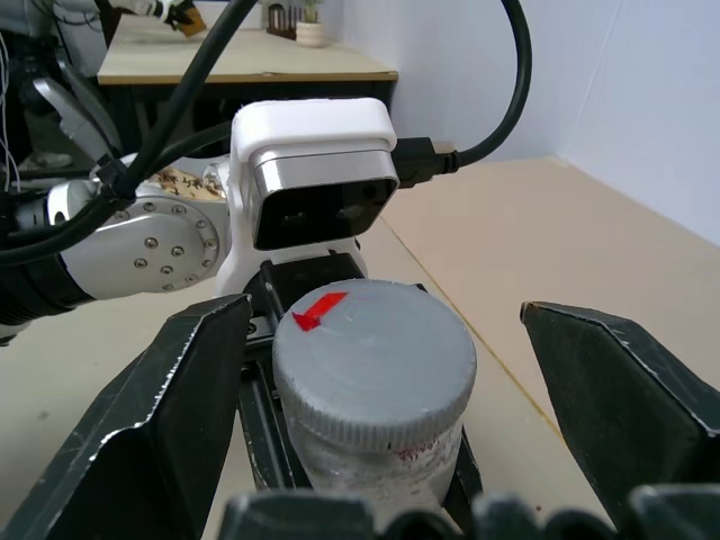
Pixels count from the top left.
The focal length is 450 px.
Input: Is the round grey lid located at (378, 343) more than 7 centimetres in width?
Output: no
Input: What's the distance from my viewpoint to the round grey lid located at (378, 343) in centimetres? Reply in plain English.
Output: From where the picture was taken, the round grey lid located at (378, 343) is about 9.7 centimetres away.
